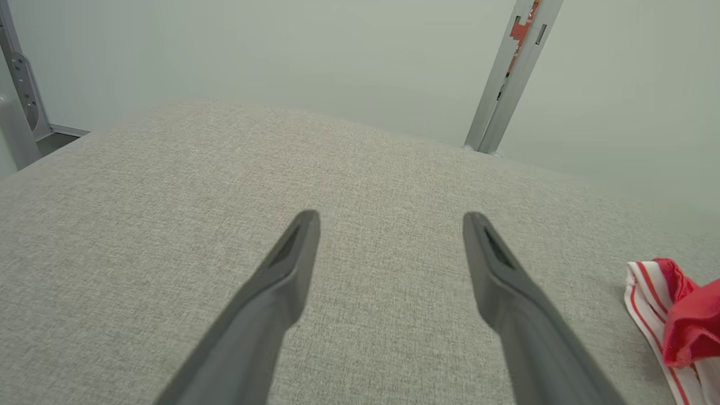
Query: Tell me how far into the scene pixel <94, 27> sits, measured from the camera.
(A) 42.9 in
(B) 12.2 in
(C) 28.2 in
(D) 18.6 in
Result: (C) 28.2 in
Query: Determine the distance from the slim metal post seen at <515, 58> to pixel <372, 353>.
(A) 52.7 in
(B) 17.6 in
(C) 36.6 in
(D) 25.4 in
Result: (D) 25.4 in
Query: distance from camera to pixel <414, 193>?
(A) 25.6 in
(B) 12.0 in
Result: (B) 12.0 in
